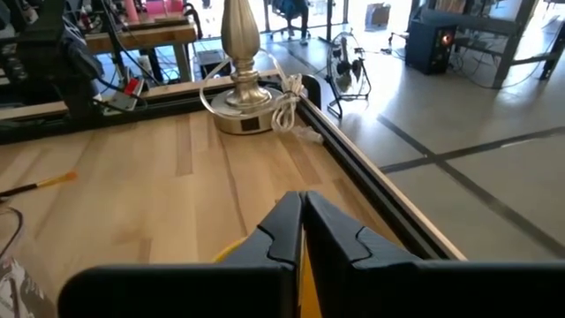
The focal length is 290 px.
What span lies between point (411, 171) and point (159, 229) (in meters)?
1.672

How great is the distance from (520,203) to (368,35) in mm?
3527

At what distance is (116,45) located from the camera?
1248 mm

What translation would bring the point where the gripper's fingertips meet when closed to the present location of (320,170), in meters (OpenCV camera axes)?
(0.039, -0.002, 0.254)

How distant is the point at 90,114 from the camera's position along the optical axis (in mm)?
496

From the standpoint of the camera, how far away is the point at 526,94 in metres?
2.467

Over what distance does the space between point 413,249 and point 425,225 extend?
2.5cm

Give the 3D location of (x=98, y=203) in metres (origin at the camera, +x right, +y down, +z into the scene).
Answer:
(-0.216, 0.056, 0.336)

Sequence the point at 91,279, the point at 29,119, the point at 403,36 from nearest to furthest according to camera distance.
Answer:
the point at 91,279 < the point at 29,119 < the point at 403,36

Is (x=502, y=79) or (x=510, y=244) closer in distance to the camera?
(x=510, y=244)

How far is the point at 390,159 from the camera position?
1817 mm

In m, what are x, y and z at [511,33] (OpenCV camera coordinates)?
(1.981, -1.057, 2.428)

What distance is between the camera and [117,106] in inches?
20.17

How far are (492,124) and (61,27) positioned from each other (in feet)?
8.297

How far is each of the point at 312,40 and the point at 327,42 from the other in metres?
0.334

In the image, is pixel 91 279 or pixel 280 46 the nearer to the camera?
pixel 91 279

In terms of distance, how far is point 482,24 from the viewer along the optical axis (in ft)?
8.645

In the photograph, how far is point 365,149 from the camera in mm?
1922

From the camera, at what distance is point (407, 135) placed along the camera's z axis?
6.687 feet

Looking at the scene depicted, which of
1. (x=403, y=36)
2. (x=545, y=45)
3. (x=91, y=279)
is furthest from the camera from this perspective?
(x=403, y=36)

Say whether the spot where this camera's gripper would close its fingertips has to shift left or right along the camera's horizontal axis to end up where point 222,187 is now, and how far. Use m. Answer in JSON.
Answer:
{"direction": "left", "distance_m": 0.081}

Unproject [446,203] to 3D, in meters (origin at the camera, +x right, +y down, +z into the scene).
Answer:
(0.852, 0.242, 1.464)

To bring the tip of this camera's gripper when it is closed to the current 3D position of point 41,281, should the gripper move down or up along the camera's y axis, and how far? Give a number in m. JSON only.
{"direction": "down", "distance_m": 0.063}

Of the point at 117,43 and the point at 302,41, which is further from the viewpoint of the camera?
the point at 302,41

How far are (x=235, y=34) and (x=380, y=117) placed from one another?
6.764 feet

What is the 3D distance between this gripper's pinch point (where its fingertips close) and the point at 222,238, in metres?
0.195

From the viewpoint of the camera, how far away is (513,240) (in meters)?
1.254
